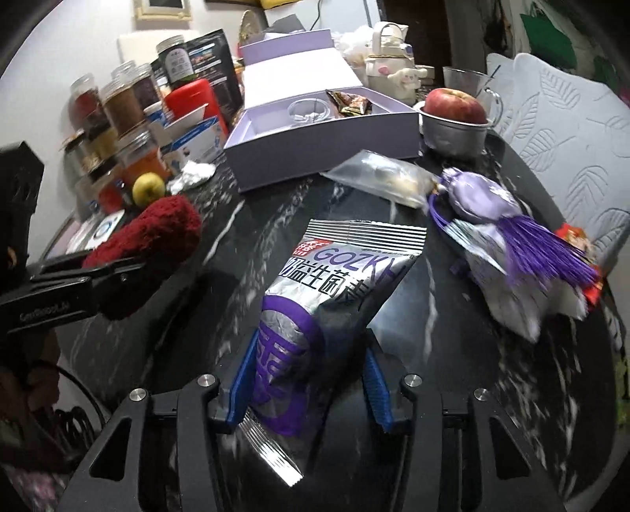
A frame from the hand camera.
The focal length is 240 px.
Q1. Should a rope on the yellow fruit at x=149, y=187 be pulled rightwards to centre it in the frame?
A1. yes

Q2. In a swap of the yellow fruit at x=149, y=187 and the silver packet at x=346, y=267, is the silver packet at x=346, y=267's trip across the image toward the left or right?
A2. left

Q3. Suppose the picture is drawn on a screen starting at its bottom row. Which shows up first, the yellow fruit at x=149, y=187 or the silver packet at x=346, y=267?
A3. the silver packet

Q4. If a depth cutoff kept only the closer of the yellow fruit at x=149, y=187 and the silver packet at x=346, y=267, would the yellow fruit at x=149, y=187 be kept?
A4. no

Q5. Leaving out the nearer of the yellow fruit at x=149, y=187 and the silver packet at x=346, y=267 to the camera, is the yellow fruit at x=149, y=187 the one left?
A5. yes

